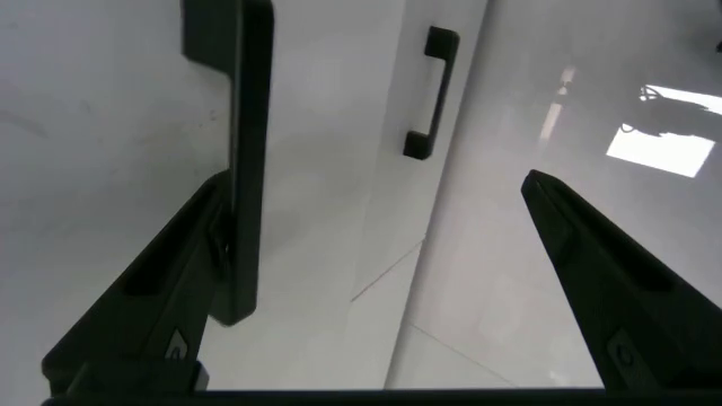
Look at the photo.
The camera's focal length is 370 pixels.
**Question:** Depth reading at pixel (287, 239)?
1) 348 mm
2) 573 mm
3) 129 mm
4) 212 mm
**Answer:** 4)

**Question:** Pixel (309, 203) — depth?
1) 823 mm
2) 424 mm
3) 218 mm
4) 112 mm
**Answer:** 3)

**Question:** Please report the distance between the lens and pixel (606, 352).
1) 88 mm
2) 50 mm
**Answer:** 1)

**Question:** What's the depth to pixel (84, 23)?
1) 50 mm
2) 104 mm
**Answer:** 2)

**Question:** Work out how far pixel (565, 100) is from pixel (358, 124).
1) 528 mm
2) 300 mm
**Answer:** 2)

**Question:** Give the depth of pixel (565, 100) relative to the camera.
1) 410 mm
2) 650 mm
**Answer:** 1)

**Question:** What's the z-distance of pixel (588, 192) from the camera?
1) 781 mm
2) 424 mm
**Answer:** 2)

